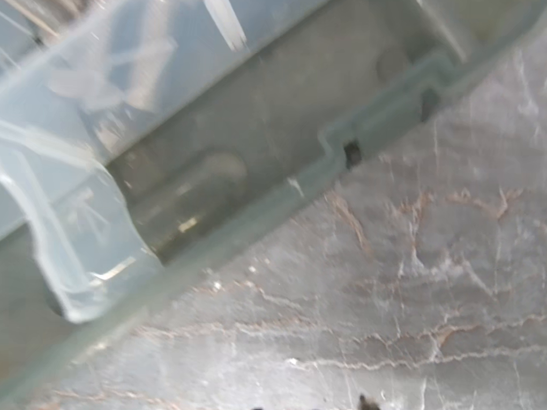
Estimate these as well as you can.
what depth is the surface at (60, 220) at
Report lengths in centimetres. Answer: 11.4 centimetres
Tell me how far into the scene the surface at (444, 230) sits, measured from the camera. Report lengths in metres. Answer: 0.134 metres
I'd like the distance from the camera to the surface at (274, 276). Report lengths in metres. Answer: 0.145 metres
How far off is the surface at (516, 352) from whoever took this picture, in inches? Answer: 4.9 inches
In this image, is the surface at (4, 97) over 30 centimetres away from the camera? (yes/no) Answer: no
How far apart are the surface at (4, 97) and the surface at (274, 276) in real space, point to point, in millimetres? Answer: 98 millimetres
